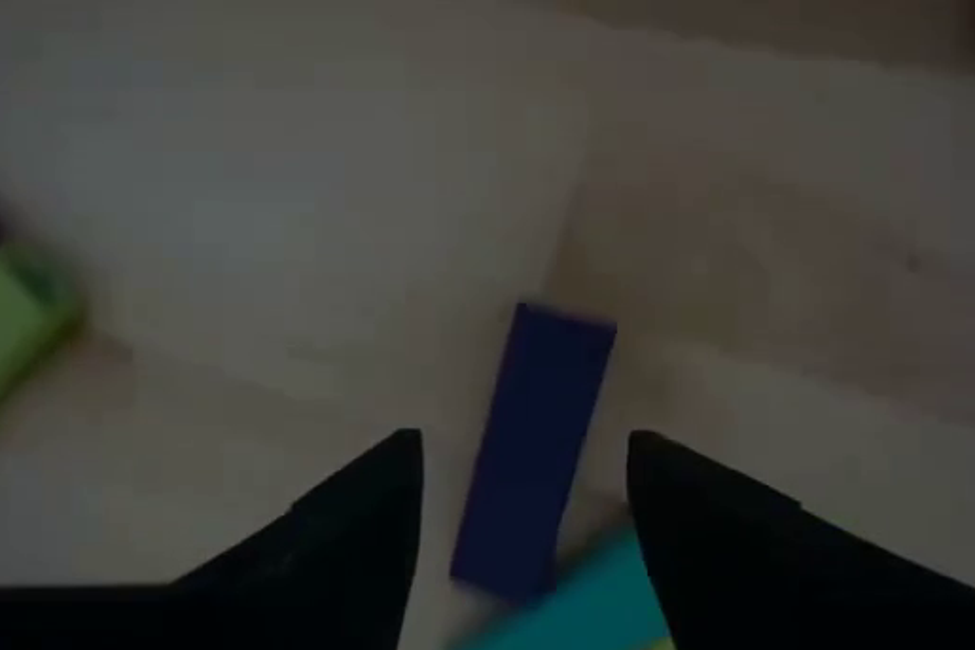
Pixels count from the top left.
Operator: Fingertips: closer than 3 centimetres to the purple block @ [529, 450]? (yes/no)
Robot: No.
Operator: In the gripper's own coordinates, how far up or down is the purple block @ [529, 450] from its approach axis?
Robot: 2.1 centimetres down.
